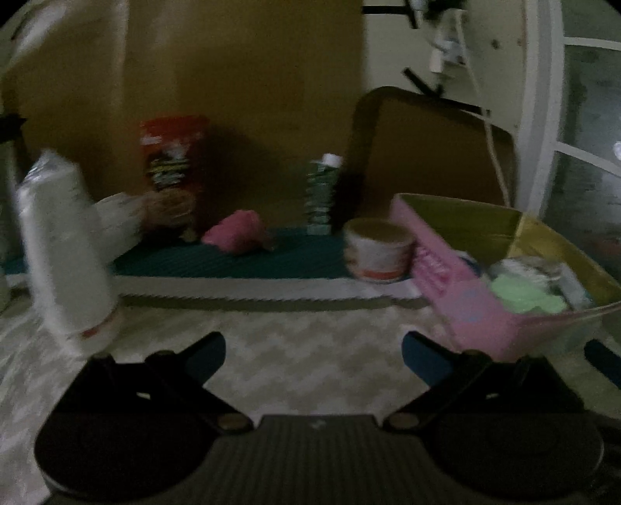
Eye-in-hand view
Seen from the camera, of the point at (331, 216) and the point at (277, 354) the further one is the point at (331, 216).
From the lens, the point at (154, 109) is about 0.360 metres away.
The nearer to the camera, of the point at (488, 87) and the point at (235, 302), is the point at (235, 302).
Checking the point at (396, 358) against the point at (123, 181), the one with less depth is the point at (396, 358).
